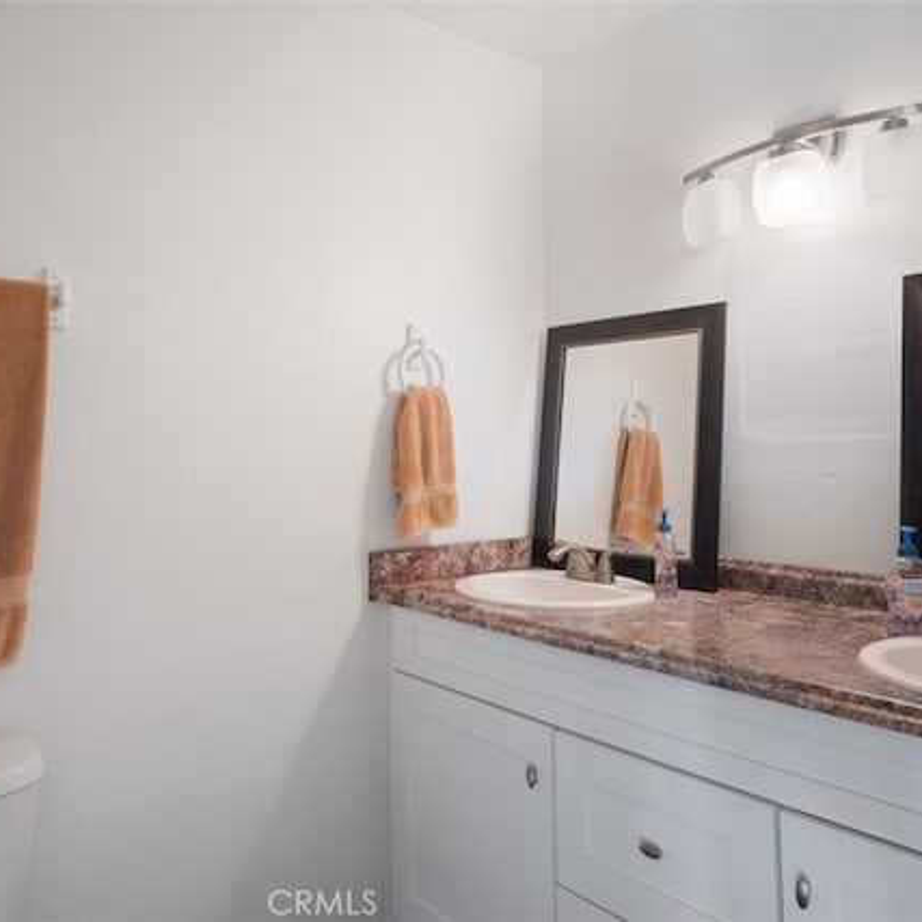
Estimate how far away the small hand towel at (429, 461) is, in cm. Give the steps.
Edges: (419, 385), (427, 533)
Real size: about 38.1 cm
Size in the image = sqrt((427 - 419)^2 + (533 - 385)^2) = 148 px
Focal length: about 750 px
Distance from the camera = focal length * real size / size in the image = 750 * 38.1 / 148 = 193.1 cm
